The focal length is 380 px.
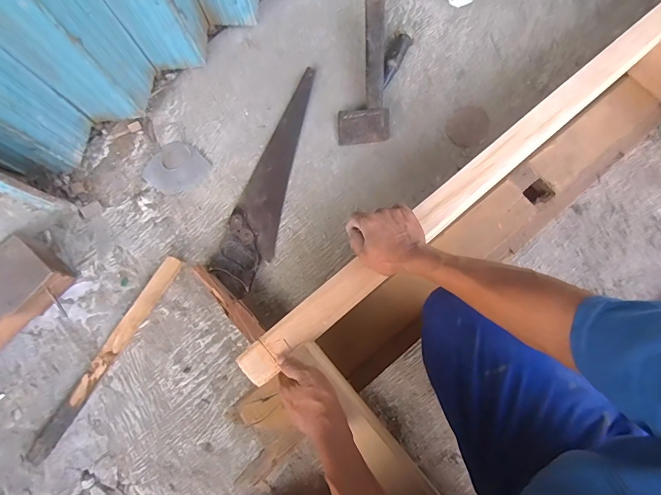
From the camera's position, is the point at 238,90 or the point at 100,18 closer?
the point at 100,18

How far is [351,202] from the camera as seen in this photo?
0.79 meters

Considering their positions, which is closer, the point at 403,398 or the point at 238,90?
the point at 403,398

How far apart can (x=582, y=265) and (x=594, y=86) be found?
1.104ft

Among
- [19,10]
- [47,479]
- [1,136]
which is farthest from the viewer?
[47,479]

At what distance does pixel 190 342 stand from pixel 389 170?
540 mm

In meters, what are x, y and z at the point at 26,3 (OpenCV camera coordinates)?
(-0.430, -0.346, 0.567)

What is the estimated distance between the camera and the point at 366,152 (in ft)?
2.66

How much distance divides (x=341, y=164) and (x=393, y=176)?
0.366 feet

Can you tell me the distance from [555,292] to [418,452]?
19.82 inches

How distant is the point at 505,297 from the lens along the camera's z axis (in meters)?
0.40

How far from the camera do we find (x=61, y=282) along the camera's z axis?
2.482 feet

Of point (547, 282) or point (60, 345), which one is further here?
point (60, 345)

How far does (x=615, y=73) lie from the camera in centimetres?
64.4

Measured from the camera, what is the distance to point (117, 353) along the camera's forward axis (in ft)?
2.54

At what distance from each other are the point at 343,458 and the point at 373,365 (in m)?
0.23

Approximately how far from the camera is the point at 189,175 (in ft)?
2.71

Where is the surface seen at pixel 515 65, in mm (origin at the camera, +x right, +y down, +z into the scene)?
(413, -406, 831)

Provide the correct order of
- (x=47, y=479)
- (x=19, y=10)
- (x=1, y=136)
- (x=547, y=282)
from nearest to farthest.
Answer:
(x=547, y=282) → (x=19, y=10) → (x=1, y=136) → (x=47, y=479)

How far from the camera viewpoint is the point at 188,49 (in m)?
0.81

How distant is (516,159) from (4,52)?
84.7 cm

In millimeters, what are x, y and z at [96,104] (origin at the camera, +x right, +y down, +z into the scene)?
(-465, -286, 790)

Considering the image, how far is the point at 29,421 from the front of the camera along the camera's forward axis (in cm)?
78.2
